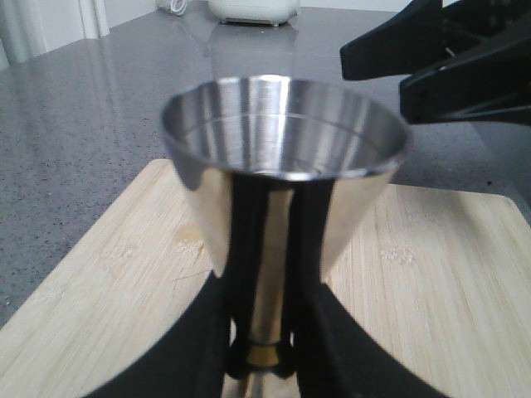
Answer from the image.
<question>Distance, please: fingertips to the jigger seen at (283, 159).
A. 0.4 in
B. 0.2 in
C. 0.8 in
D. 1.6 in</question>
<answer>D.</answer>
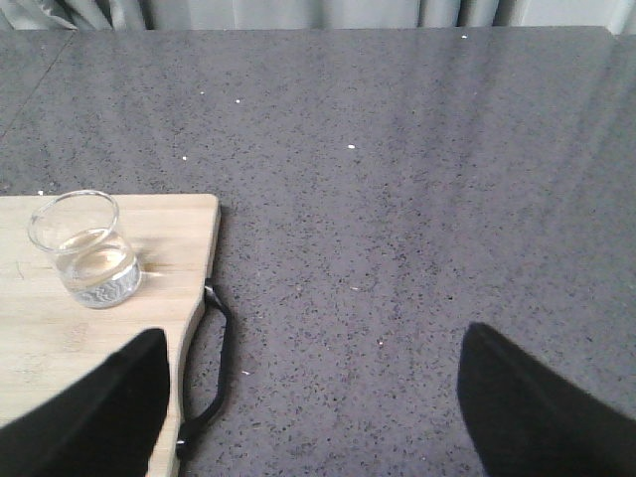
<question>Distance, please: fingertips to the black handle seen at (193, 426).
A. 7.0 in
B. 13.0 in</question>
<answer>A.</answer>
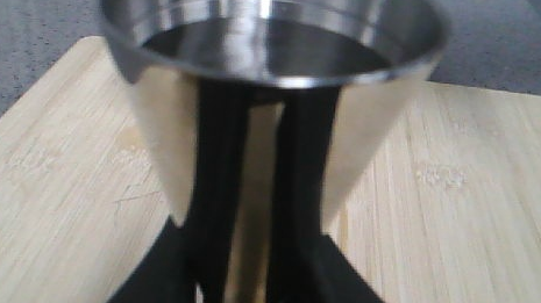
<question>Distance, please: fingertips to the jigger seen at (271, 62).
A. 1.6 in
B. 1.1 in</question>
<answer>A.</answer>
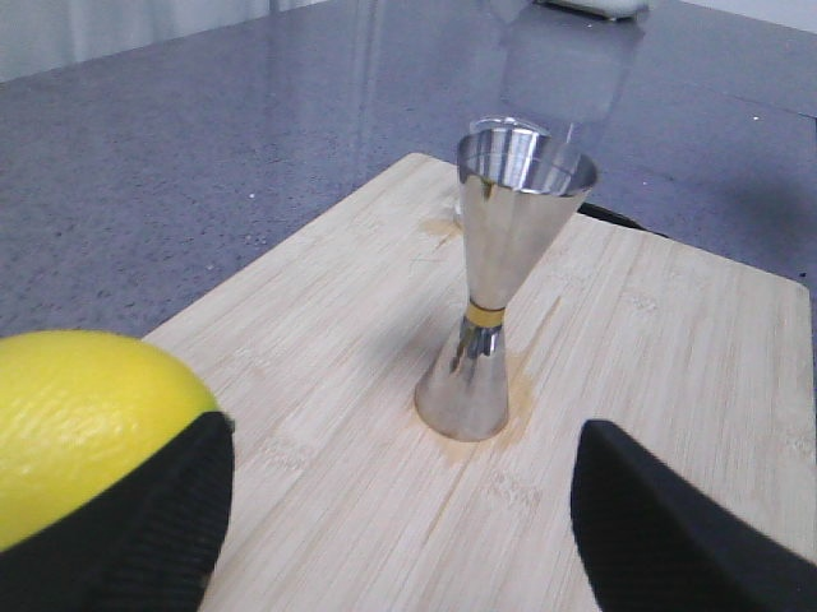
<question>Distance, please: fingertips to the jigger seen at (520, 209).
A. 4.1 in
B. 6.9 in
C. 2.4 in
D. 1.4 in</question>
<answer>A.</answer>
